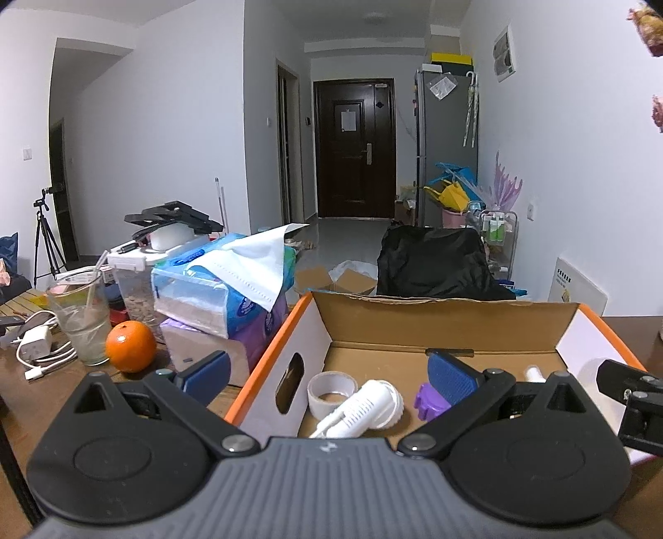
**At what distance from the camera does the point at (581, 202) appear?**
0.93 metres

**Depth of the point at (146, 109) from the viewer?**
2.32 metres

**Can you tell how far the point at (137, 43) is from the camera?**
2.07 metres

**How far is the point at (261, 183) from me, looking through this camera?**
2.79 metres

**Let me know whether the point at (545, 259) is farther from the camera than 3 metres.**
no

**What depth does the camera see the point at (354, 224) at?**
4.21 metres

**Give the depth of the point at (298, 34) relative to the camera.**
3.26 metres

